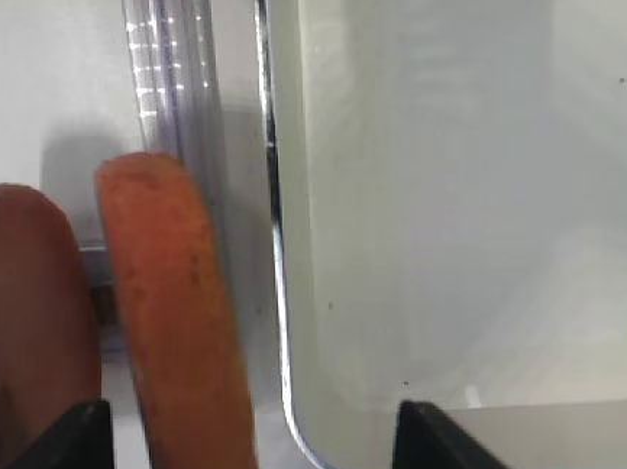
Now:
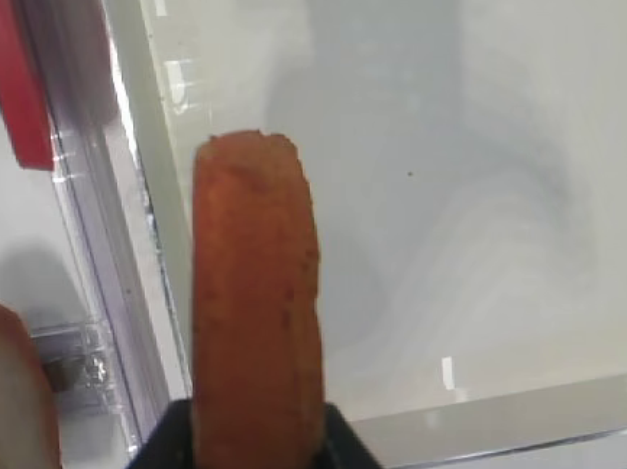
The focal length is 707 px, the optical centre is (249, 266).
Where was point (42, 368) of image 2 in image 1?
[89, 292]
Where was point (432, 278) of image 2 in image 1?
[622, 232]
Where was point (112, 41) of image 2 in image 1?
out of view
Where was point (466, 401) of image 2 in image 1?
out of view
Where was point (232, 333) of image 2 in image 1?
moved
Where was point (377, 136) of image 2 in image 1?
[588, 21]
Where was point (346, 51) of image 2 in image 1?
out of view
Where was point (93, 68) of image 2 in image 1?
out of view
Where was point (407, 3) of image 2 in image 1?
out of view
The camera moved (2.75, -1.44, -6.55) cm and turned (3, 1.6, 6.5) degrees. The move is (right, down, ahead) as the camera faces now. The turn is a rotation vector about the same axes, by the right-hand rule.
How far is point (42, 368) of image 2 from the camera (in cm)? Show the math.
Match in image 1: (89, 292)
Lens distortion: small
With the camera's turn undone = (89, 292) rotated by (-3, -1.6, -6.5) degrees = (74, 349)
Disparity in x = 74 - 42 = 32 px
Pixels from centre = 74 - 249 = -175 px
Depth = (focal length * move right - pixels from centre * move ahead) / disparity = (707 * 2.75 - (-175) * (-6.55)) / 32 = (1944.25 - 1146.25) / 32 = 798 / 32 = 24.9 cm
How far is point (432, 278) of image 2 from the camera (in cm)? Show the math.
Match in image 1: (622, 232)
Lens distortion: small
With the camera's turn undone = (622, 232) rotated by (-3, -1.6, -6.5) degrees = (592, 229)
Disparity in x = 592 - 432 = 160 px
Pixels from centre = 592 - 249 = 343 px
Depth = (focal length * move right - pixels from centre * move ahead) / disparity = (707 * 2.75 - 343 * (-6.55)) / 160 = (1944.25 - (-2246.65)) / 160 = 4190.9 / 160 = 26.2 cm
